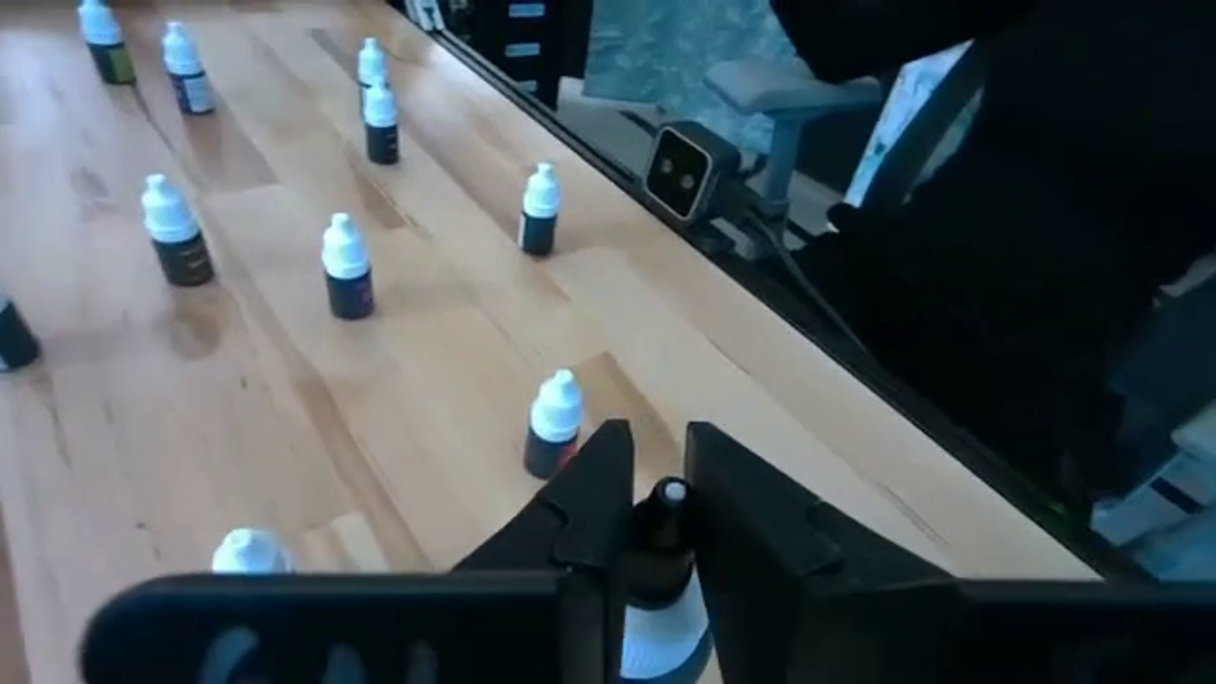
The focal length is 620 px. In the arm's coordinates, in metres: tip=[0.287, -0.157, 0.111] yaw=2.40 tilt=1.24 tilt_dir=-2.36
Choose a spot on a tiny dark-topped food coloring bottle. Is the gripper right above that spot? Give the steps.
Tiny dark-topped food coloring bottle: at (660, 570)
Spot straight below the gripper: below the picture
Error right in the picture ≈ -0.002 m
Error up in the picture ≈ -0.019 m, after correcting for the viewing angle (in raw pixels, the point is above the landing spot)
Picture right, in the arm's axes = (cos(yaw), sin(yaw)) = (cos(2.40), sin(2.40)) = (-0.737, 0.675)
Picture up, in the arm's axes = (-sin(yaw), cos(yaw)) = (-0.675, -0.737)
Move = error right × picture right + error up × picture up = -0.002 × (-0.737, 0.675) + (-0.019) × (-0.675, -0.737) = (0.014, 0.013) m
Target = tip + move = (0.287, -0.157) + (0.014, 0.013) = (0.301, -0.144) m
Distance to move = √(0.014² + 0.013²) = 0.019 m
Lined up (within 0.02 m)? 0.019 < 0.02, so yes
